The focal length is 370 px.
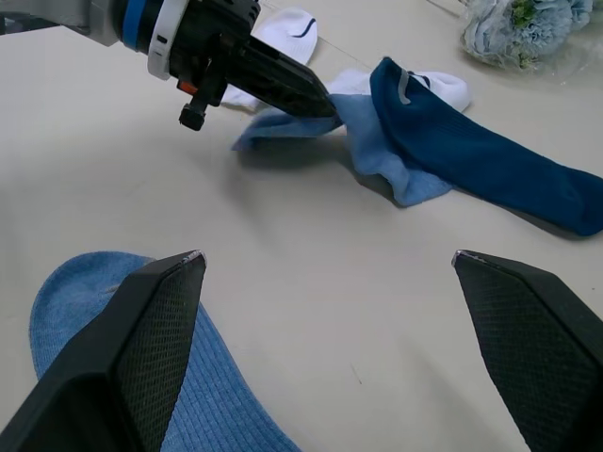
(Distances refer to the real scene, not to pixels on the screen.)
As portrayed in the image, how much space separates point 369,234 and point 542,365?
17.8cm

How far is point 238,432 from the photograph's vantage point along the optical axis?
0.516 feet

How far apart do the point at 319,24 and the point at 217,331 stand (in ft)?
1.52

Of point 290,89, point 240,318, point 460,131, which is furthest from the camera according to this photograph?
point 460,131

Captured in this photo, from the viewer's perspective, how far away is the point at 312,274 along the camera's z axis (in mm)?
221

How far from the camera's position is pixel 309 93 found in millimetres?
248

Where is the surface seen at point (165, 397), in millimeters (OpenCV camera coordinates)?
(-28, 34, 73)

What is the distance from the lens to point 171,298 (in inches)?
3.08

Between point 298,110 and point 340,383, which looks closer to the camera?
point 340,383

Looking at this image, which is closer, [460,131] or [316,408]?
[316,408]

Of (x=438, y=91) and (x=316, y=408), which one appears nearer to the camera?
(x=316, y=408)

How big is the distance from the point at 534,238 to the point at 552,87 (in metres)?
0.24

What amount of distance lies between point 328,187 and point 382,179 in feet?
0.14

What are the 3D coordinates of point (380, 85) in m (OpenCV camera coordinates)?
(0.060, -0.113, 0.293)

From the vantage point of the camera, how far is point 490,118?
34.5cm

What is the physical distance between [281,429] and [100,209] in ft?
0.64

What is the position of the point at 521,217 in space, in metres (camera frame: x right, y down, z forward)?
(0.152, -0.007, 0.258)

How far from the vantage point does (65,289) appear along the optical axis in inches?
8.10

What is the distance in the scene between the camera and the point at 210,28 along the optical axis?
8.32 inches

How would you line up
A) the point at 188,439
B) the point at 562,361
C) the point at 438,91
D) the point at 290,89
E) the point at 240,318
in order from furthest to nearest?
the point at 438,91 > the point at 290,89 > the point at 240,318 > the point at 188,439 > the point at 562,361

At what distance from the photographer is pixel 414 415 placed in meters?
0.17

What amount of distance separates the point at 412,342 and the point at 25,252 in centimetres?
24.0

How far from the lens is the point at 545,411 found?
0.07 meters
